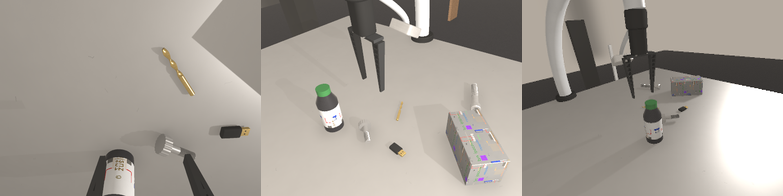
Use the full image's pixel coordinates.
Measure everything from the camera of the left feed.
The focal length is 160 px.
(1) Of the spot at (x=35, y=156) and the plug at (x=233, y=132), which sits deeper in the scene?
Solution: The spot at (x=35, y=156).
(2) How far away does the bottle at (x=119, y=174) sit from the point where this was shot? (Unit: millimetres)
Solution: 206 millimetres.
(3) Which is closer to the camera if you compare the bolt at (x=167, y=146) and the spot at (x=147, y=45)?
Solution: The spot at (x=147, y=45).
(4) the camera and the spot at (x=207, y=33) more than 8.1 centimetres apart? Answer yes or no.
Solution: Yes.
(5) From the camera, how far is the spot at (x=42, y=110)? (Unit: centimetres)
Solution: 20.9 centimetres.
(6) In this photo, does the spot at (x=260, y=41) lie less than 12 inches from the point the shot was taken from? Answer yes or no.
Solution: Yes.
